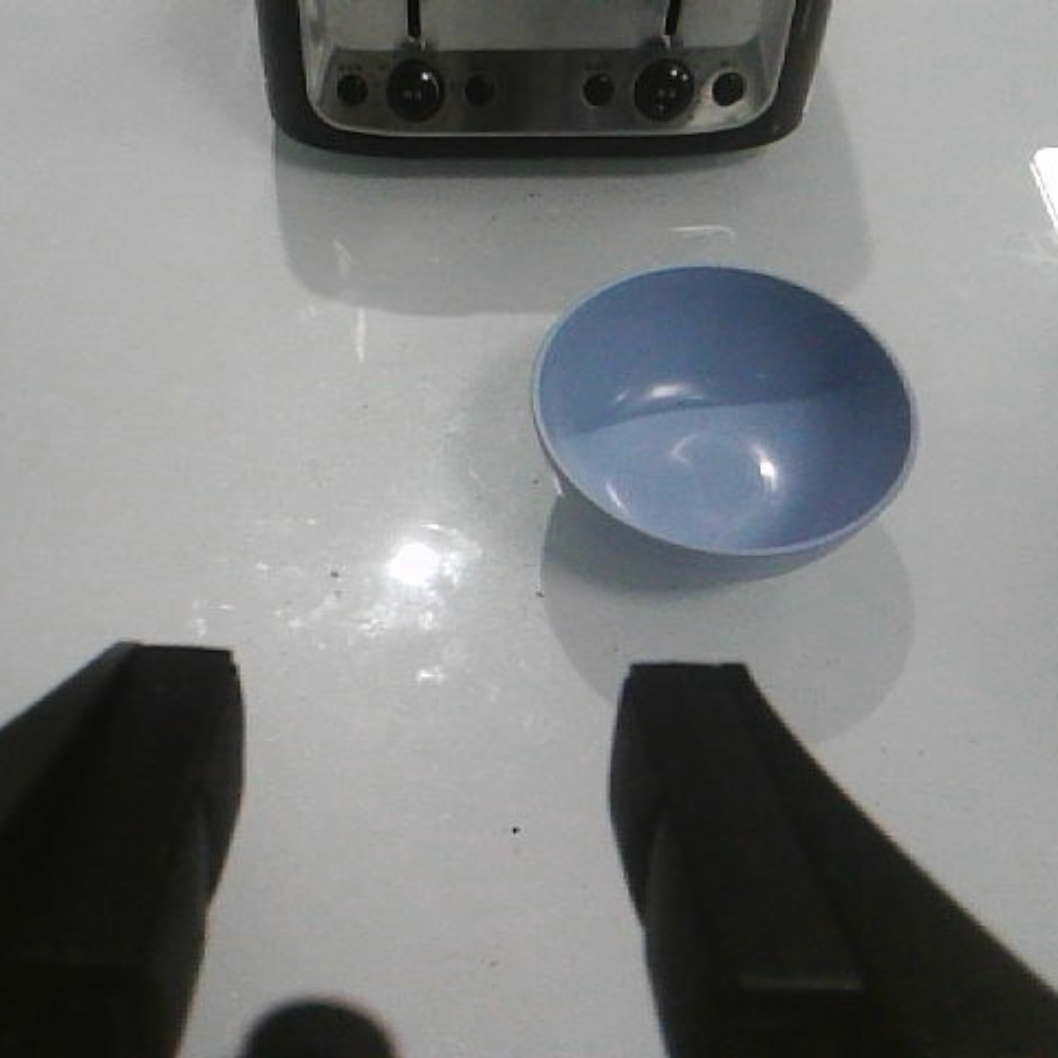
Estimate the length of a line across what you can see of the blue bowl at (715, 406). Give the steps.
Actual size ≈ 13.5 cm
Opposite edges: (569, 310), (879, 513)
Apparent size = √((879 − 569)² + (513 − 310)²) = 371 px
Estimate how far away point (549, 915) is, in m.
0.34
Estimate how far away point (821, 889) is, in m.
0.08
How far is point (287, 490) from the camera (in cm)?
43.5
